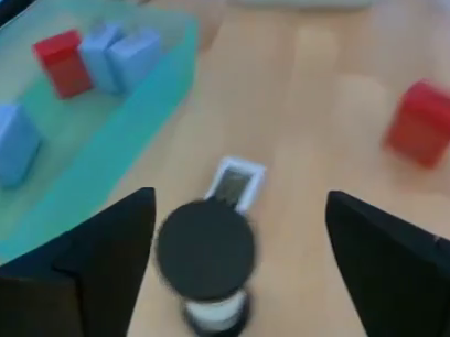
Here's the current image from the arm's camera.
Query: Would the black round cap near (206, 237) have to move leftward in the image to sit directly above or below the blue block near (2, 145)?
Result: Yes
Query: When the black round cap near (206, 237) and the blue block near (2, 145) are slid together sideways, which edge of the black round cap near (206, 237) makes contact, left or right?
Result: Left
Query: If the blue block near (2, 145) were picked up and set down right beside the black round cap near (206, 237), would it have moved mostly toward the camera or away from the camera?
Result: Toward the camera
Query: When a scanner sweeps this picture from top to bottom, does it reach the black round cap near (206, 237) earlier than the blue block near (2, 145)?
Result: No
